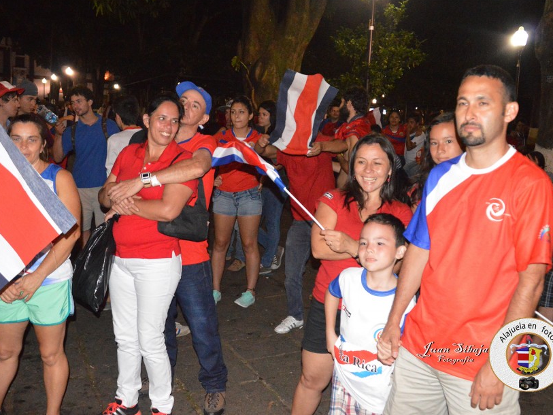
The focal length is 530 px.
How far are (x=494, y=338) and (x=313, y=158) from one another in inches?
142

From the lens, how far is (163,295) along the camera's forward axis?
3483 mm

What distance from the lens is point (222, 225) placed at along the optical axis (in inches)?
234

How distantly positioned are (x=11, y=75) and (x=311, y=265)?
75910 millimetres

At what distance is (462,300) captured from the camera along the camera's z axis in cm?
239

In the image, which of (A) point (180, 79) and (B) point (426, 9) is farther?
(B) point (426, 9)

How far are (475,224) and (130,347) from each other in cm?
241

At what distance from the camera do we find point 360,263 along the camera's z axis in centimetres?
313

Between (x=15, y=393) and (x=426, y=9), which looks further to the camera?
(x=426, y=9)

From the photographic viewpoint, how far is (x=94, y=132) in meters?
6.45

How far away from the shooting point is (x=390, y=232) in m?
2.91

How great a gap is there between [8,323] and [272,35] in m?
8.87

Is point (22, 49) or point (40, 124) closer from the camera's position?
point (40, 124)

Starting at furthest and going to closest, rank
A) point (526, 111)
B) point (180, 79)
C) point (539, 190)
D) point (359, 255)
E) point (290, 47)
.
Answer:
point (526, 111) > point (180, 79) > point (290, 47) > point (359, 255) > point (539, 190)

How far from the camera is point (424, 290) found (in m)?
2.56

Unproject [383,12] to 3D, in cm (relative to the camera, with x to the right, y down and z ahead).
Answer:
(303, -550, 1502)

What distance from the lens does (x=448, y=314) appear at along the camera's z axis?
7.98 feet

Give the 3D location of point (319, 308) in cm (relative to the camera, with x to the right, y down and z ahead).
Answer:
(27, 63, 332)

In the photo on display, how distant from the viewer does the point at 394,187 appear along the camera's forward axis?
342 cm

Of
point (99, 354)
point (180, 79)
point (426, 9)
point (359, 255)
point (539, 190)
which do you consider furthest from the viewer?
point (426, 9)

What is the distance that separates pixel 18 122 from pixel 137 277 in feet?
4.07

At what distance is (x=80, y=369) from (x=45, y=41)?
32.6m

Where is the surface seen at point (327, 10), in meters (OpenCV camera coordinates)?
(1.67, -6.46, 17.40)
